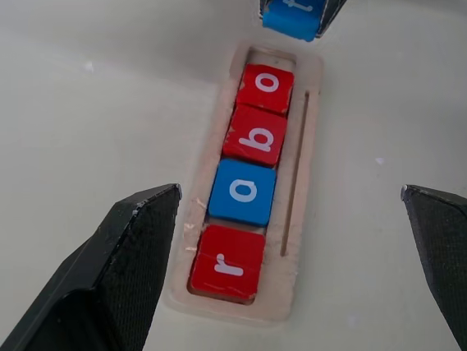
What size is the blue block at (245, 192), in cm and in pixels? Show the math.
Physical size ≈ 3.0 cm
Edges: (213, 186), (271, 198)
Apparent size = √((271 − 213)² + (198 − 186)²) = 59 px
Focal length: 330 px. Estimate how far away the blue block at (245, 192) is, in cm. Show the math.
Distance = focal length × physical size ÷ apparent size = 330 × 3.0 ÷ 59 = 16.8 cm
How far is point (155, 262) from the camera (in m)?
0.080
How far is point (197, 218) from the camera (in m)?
0.158
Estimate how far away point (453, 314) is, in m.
0.075
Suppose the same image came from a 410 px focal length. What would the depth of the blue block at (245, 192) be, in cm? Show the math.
Distance = focal length × physical size ÷ apparent size = 410 × 3.0 ÷ 59 = 20.8 cm
